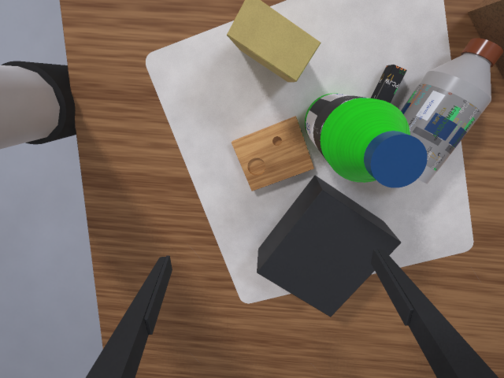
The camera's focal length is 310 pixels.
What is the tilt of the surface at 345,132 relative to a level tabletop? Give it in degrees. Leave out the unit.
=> 66
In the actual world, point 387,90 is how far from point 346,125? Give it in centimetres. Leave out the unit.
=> 14.6
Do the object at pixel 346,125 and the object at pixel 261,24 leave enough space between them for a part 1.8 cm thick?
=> Yes.
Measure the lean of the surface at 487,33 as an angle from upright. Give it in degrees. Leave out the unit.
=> 0
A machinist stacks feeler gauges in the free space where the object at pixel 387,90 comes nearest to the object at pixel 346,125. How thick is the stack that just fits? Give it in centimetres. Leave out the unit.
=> 0.6
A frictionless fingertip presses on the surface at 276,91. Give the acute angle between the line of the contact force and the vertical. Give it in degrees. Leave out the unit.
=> 0
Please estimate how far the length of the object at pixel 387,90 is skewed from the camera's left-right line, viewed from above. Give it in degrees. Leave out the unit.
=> 69
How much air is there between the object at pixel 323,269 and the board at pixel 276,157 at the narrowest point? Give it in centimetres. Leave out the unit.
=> 1.1
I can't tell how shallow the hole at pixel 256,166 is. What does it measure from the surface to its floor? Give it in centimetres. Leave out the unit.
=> 0.4
